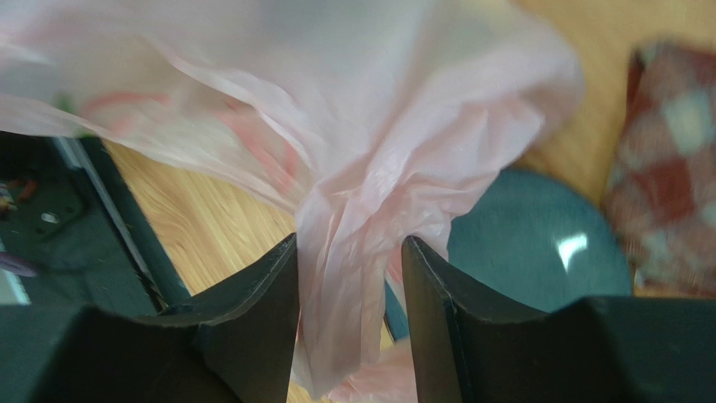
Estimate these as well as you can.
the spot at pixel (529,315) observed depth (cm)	6.8
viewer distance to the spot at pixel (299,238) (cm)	14.1
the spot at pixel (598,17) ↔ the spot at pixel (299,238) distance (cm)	38.5
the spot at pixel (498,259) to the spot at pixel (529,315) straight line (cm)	28.2
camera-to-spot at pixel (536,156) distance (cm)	34.2
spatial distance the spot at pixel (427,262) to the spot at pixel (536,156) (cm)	28.7
